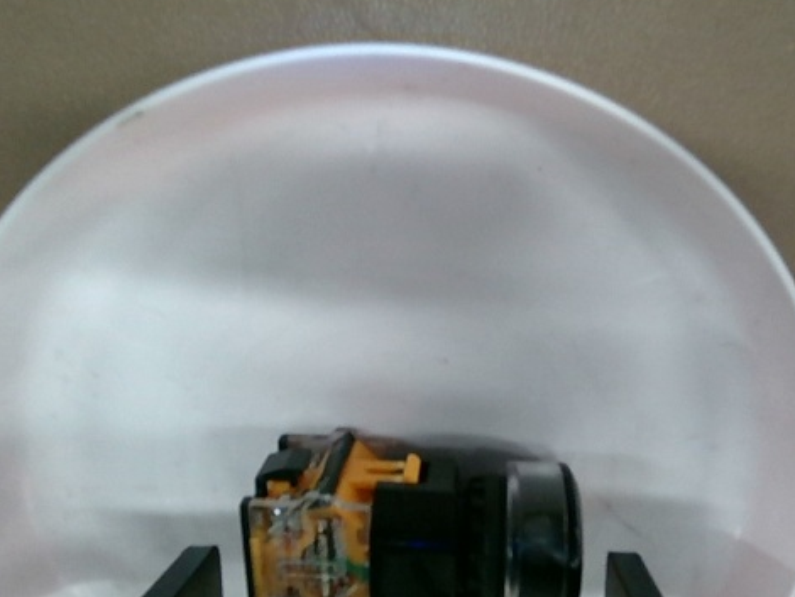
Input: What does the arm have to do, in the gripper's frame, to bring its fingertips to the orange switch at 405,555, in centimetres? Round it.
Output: The three-part move needed to put the fingertips on the orange switch at 405,555 is 0 cm to the left, 2 cm up and 3 cm back.
